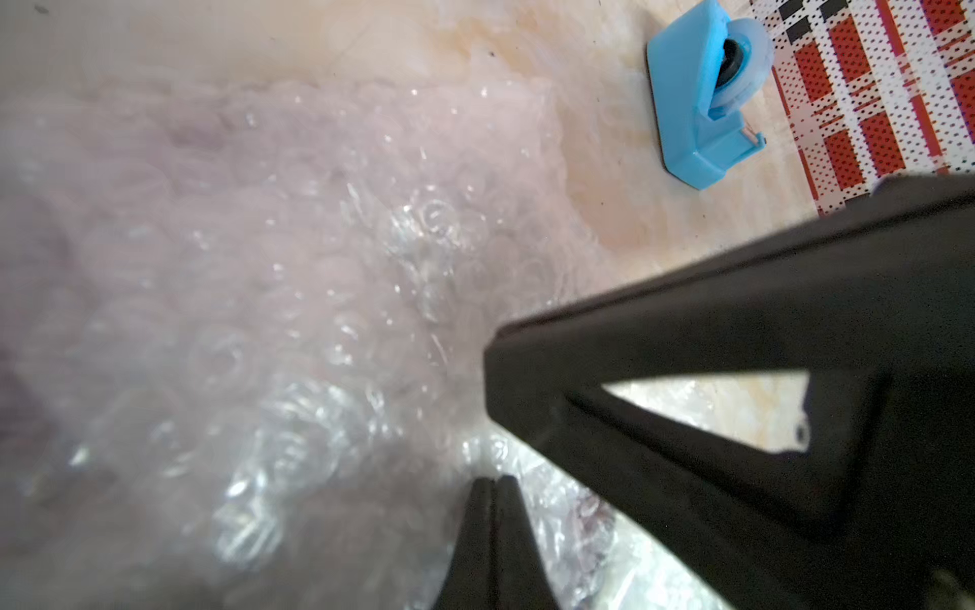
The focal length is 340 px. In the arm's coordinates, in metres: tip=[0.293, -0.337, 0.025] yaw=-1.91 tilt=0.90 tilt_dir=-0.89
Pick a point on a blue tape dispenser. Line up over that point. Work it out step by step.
Blue tape dispenser: pixel (705, 101)
Spot straight below the gripper: (490, 494)
Offset right in the picture: about 0.149 m
Offset up in the picture: about 0.189 m
Picture right, in the arm's axes = (cos(yaw), sin(yaw)) = (cos(-1.91), sin(-1.91)) = (-0.333, -0.943)
Picture up, in the arm's axes = (-sin(yaw), cos(yaw)) = (0.943, -0.333)
Move = offset right * picture right + offset up * picture up = 0.149 * (-0.333, -0.943) + 0.189 * (0.943, -0.333) = (0.129, -0.203) m
Goal = tip + move = (0.293, -0.337) + (0.129, -0.203) = (0.422, -0.540) m
Length of the move = sqrt(0.129^2 + (-0.203)^2) = 0.241 m
Lined up before moving (within 0.02 m)? 0.241 >= 0.02, so no
